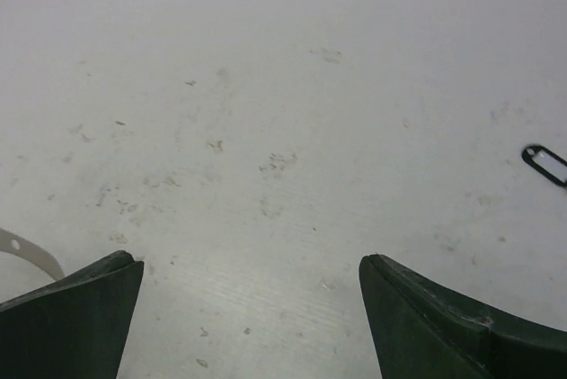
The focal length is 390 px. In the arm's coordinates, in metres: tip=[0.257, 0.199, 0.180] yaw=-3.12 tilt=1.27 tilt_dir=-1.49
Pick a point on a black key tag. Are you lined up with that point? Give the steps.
Black key tag: pixel (559, 171)
Spot straight below the gripper: (295, 316)
Offset right in the image ≈ 0.227 m
Offset up in the image ≈ 0.111 m
Image right, in the arm's axes = (cos(yaw), sin(yaw)) = (cos(-3.12), sin(-3.12)) = (-1.000, -0.022)
Image up, in the arm's axes = (-sin(yaw), cos(yaw)) = (0.022, -1.000)
Move = offset right × image right + offset up × image up = 0.227 × (-1.000, -0.022) + 0.111 × (0.022, -1.000) = (-0.225, -0.116) m
Goal = tip + move = (0.257, 0.199) + (-0.225, -0.116) = (0.032, 0.083) m
Distance to move = √((-0.225)² + (-0.116)²) = 0.253 m
Lined up (within 0.02 m)? 0.253 ≥ 0.02, so no
